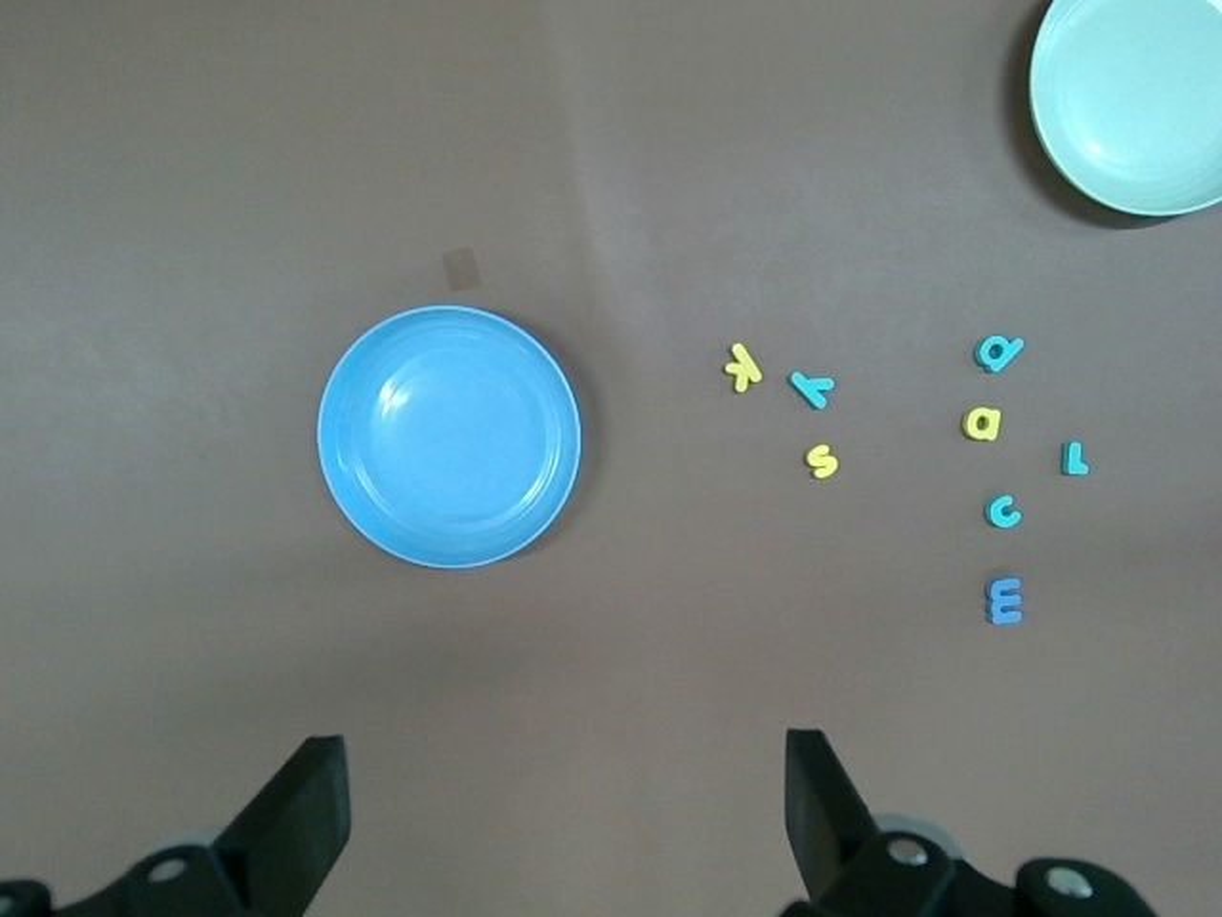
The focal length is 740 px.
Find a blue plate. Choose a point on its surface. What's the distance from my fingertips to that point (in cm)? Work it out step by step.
Where the fingertips would meet: at (570, 746), depth ≈ 16.4 cm
Blue plate: at (447, 465), depth ≈ 57.5 cm
Forward = object depth − fingertip depth = 57.5 − 16.4 = 41.1 cm
Right of the fingertips ≈ -12.1 cm
Down from the fingertips ≈ -6.4 cm
Total distance = √(forward² + right² + down²) = √(41.1² + (-12.1)² + (-6.4)²) = 43.3 cm
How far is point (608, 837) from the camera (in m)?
0.619
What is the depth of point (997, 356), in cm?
56.8
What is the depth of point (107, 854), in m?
0.622
